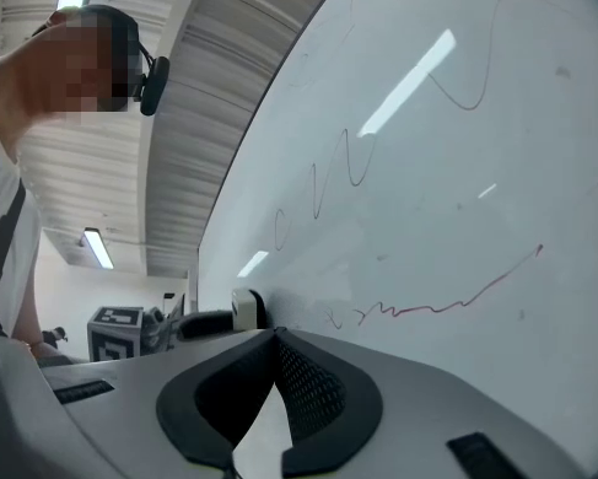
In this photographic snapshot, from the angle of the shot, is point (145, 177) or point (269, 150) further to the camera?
point (145, 177)

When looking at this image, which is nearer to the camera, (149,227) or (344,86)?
(344,86)

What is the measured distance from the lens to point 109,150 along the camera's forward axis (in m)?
1.240

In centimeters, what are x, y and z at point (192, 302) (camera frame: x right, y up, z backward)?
(-229.7, -140.7, -354.3)

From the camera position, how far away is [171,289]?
3497 mm

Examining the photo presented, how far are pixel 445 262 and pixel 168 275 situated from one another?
4.719 m

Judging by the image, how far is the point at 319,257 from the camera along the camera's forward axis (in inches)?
8.14

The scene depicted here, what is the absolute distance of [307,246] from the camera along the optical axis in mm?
225

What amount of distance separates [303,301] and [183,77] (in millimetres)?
1863

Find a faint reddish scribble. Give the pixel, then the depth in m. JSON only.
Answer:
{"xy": [437, 310], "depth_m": 0.108}

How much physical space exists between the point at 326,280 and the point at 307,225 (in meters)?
0.072

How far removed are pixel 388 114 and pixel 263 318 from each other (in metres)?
0.277

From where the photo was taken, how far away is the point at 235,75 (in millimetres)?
1177

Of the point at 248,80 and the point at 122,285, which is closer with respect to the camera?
the point at 248,80

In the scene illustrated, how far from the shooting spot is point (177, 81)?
1040 millimetres

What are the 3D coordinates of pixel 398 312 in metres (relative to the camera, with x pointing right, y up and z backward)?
(0.076, -0.055, -0.130)

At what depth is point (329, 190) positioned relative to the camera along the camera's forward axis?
0.205 m

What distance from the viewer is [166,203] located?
2121 millimetres
